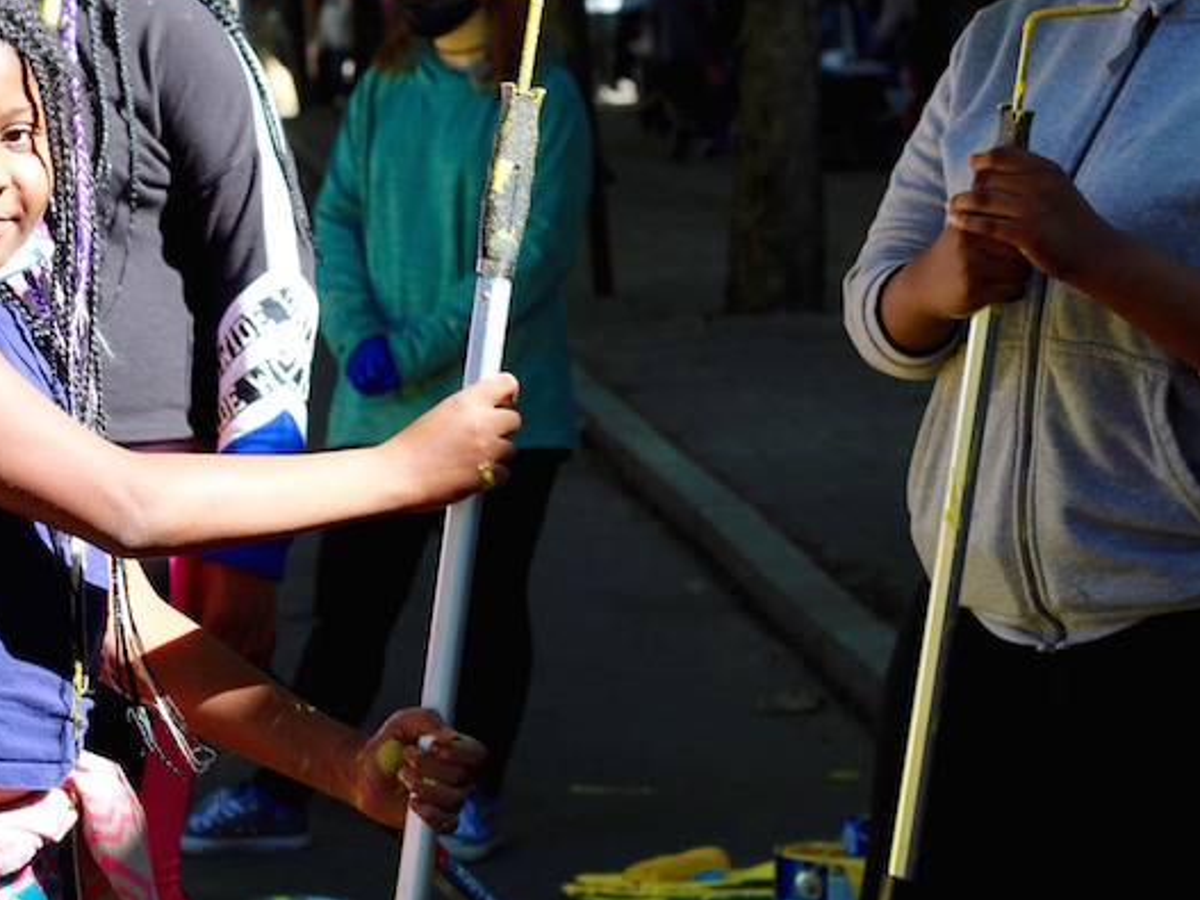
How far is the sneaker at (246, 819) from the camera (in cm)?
615.6
